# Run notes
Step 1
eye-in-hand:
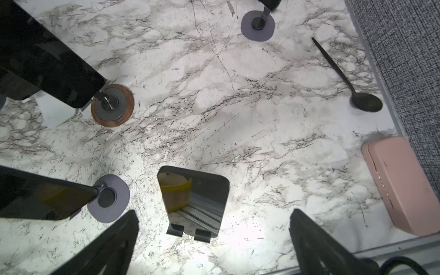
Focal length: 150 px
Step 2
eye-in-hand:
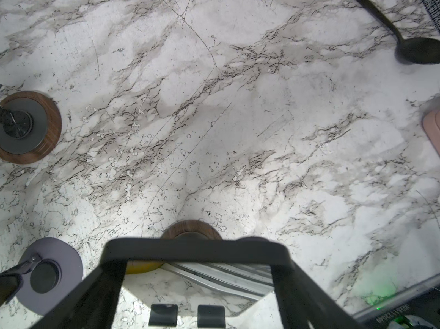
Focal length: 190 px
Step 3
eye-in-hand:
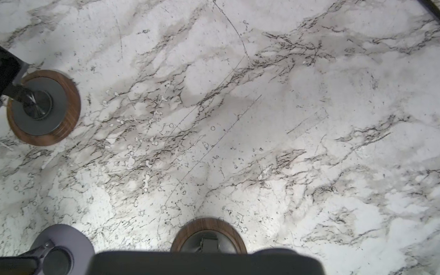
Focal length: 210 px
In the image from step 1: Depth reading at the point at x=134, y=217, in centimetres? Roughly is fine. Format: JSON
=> {"result_cm": 9}
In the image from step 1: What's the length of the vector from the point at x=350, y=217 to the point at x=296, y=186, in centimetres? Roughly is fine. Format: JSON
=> {"result_cm": 11}
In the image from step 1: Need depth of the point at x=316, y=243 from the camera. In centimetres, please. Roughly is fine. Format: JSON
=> {"result_cm": 7}
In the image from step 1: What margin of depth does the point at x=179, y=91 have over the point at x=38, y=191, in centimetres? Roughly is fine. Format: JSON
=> {"result_cm": 16}
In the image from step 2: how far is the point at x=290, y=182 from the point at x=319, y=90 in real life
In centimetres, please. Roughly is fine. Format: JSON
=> {"result_cm": 13}
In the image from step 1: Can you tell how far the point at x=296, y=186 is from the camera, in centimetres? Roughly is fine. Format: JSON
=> {"result_cm": 31}
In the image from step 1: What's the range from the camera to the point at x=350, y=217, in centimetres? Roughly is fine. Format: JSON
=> {"result_cm": 30}
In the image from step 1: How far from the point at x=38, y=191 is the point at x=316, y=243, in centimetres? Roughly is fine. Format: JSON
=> {"result_cm": 30}
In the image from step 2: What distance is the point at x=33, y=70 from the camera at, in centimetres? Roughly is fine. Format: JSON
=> {"result_cm": 22}
